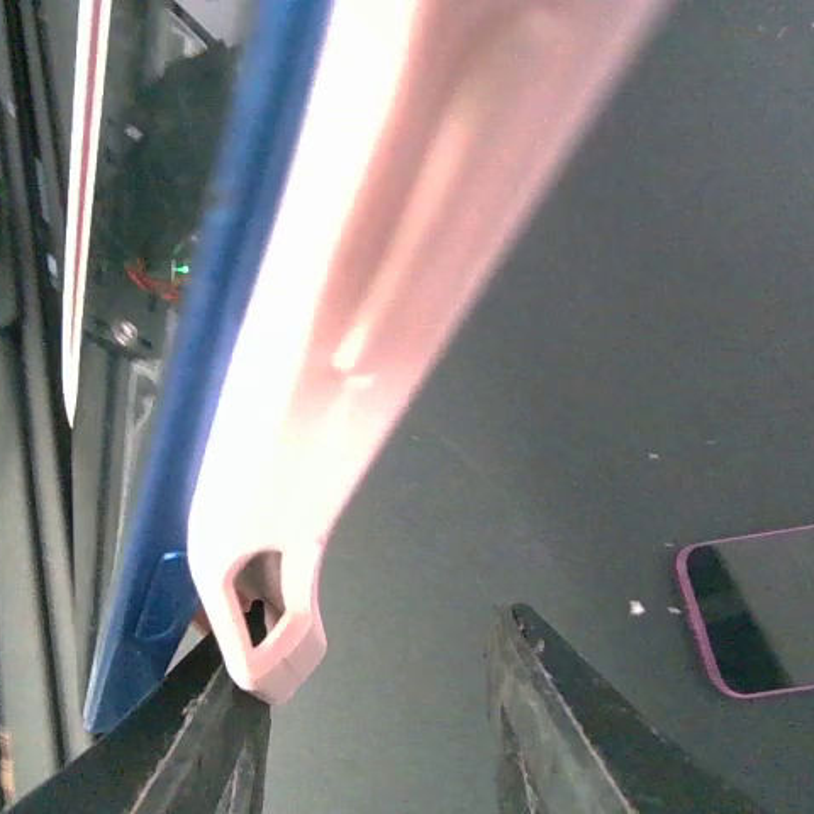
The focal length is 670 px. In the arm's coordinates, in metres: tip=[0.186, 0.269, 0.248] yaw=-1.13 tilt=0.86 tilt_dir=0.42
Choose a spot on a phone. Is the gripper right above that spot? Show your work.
Phone: pixel (796, 609)
Where the gripper would land: (368, 678)
Offset right in the image ≈ 0.202 m
Offset up in the image ≈ 0.030 m
Image right, in the arm's axes = (cos(yaw), sin(yaw)) = (cos(-1.13), sin(-1.13)) = (0.427, -0.904)
Image up, in the arm's axes = (-sin(yaw), cos(yaw)) = (0.904, 0.427)
Move = offset right × image right + offset up × image up = 0.202 × (0.427, -0.904) + 0.030 × (0.904, 0.427) = (0.113, -0.170) m
Goal = tip + move = (0.186, 0.269) + (0.113, -0.170) = (0.299, 0.099) m
Length of the move = √(0.113² + (-0.170)²) = 0.204 m
Lined up (within 0.02 m)? 0.204 ≥ 0.02, so no
